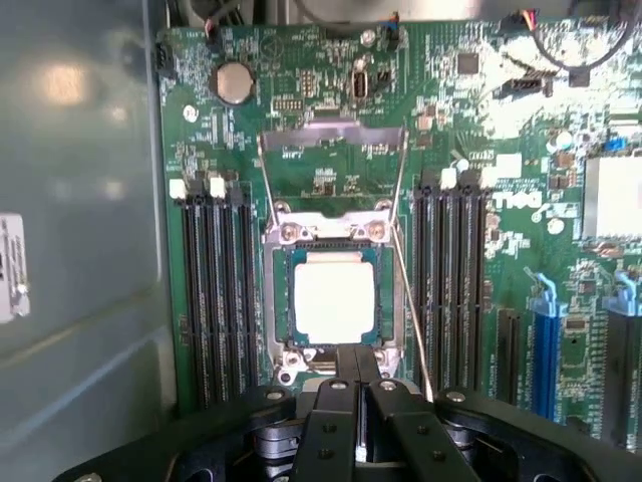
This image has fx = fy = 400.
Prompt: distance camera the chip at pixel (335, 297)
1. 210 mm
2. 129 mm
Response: 1.

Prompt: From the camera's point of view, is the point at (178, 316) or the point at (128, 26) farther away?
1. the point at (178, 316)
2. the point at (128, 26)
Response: 1.

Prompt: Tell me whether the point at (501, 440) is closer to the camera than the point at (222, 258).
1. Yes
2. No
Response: 1.

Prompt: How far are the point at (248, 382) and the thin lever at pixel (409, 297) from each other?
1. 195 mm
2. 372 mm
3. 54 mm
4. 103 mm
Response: 4.

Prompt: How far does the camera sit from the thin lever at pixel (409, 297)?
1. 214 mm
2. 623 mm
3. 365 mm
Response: 1.

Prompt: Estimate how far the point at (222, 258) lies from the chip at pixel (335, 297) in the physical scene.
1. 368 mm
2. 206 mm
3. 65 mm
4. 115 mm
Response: 3.

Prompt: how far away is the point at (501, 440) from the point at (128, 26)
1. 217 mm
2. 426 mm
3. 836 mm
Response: 1.

